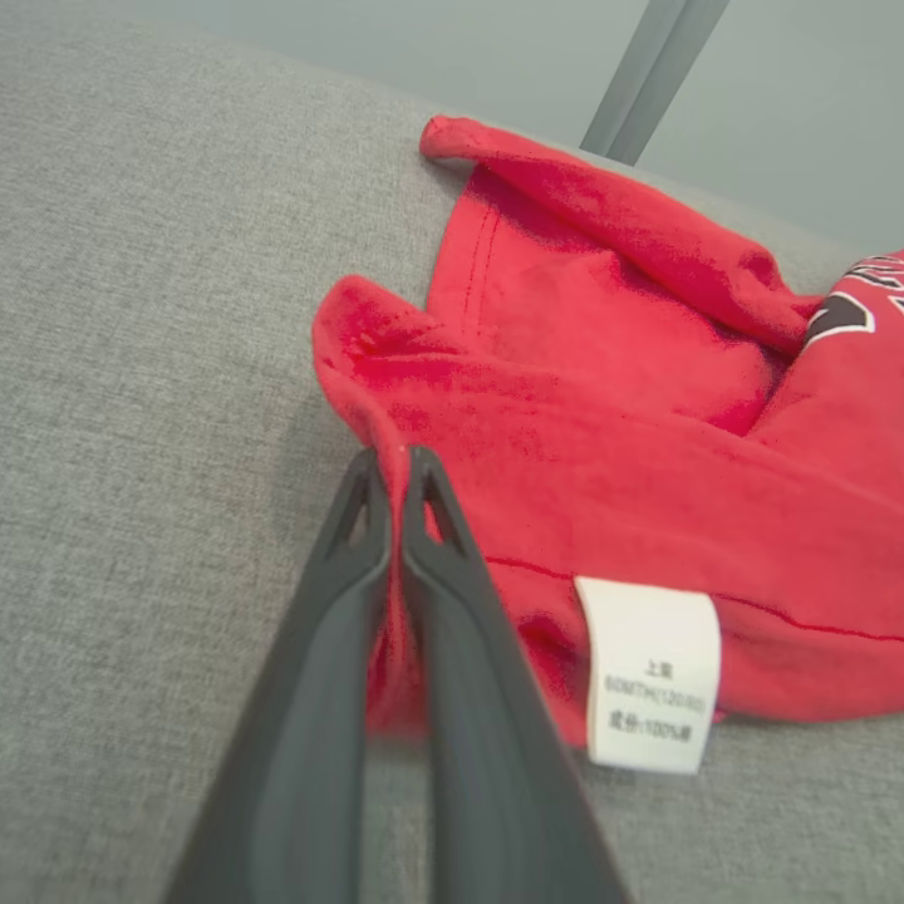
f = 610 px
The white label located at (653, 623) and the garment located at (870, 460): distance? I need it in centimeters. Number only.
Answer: 10.1
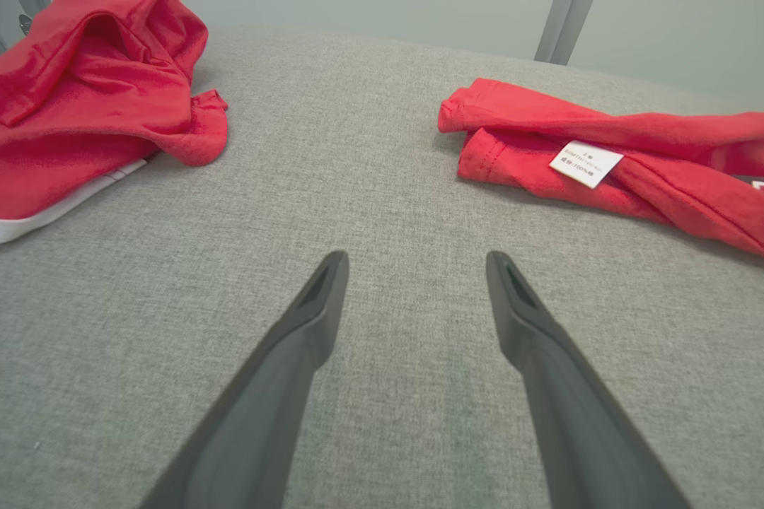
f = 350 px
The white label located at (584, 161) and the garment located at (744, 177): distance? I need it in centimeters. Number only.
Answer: 9.1
